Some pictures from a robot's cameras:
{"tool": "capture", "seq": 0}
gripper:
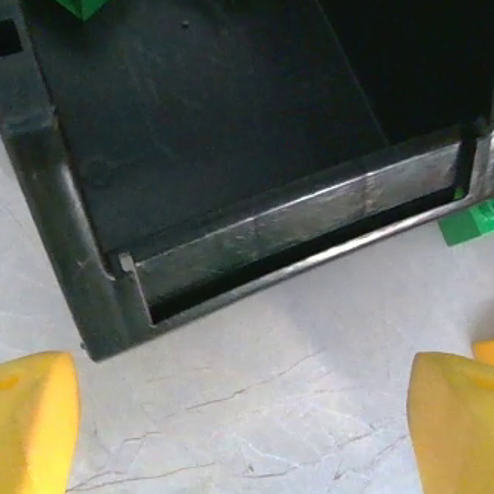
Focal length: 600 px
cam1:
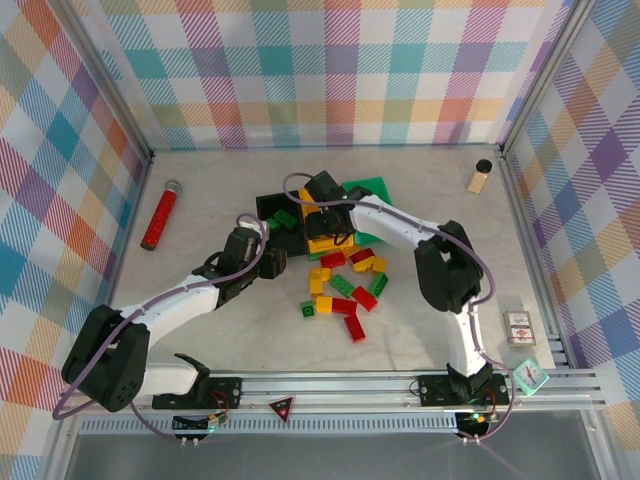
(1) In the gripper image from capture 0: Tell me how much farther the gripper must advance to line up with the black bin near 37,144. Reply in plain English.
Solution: Along where the gripper points, the separation between its tips and the black bin near 37,144 is 23 mm.
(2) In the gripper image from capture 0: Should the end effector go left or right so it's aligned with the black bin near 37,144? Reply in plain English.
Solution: To center on the black bin near 37,144, the arm must translate left.
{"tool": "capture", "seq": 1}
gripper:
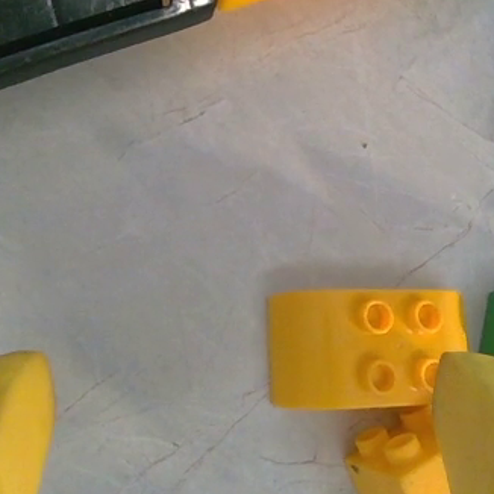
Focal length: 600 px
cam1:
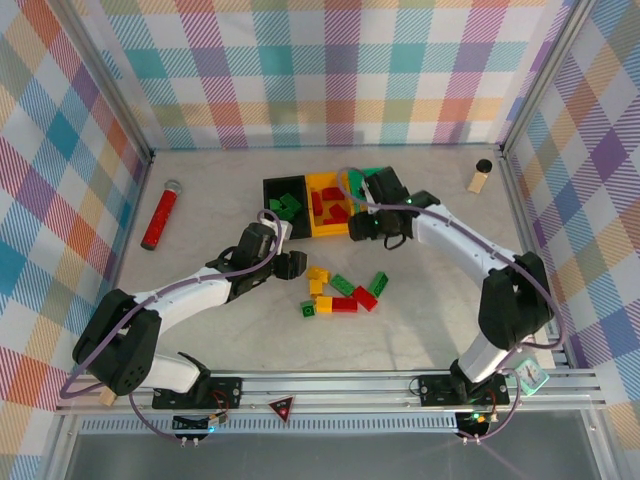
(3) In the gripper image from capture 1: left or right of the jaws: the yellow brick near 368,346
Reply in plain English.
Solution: The yellow brick near 368,346 is positioned to the gripper's right.
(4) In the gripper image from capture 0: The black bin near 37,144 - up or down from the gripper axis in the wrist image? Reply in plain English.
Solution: For the jaws to point directly at the black bin near 37,144, the camera frame direction is up.
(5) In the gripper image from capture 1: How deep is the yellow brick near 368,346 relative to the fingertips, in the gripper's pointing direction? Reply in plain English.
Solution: Along the gripper's pointing direction, the yellow brick near 368,346 lies ahead of the fingertips by 56 mm.
